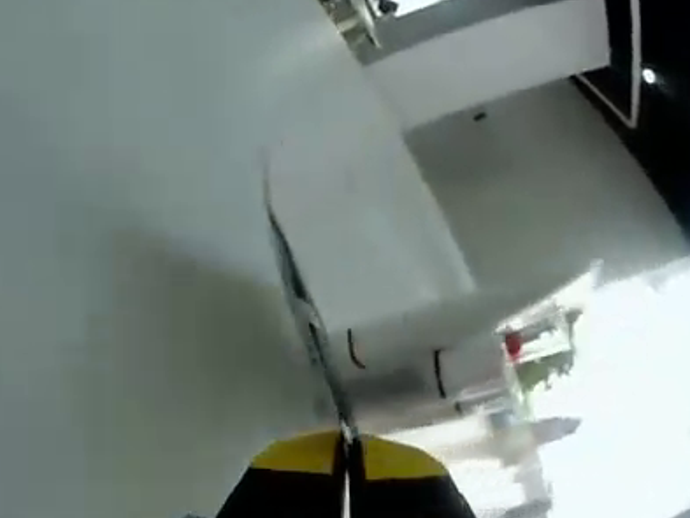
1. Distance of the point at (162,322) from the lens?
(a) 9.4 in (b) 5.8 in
(b)
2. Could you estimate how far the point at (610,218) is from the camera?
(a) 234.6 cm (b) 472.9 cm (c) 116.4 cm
(a)
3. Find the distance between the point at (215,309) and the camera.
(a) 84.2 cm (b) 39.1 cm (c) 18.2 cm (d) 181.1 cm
(c)
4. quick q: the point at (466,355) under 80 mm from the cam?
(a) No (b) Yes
(a)
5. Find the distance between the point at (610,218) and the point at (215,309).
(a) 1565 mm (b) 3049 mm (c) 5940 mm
(b)
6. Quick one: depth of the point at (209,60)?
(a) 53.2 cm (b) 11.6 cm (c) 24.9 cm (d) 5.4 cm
(c)
